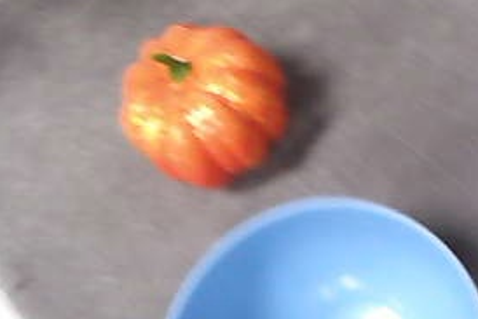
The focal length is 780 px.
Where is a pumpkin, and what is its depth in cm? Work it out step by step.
Position in the image: (203, 107)
Edge pixels: (140, 54), (268, 151)
Size in the image = sqrt((268 - 140)^2 + (151 - 54)^2) = 161 px
Physical size ≈ 8.5 cm
Distance = focal length * physical size / size in the image = 780 * 8.5 / 161 = 41.2 cm
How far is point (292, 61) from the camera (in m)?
0.436
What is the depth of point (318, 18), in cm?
44.4
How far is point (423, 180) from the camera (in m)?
0.383
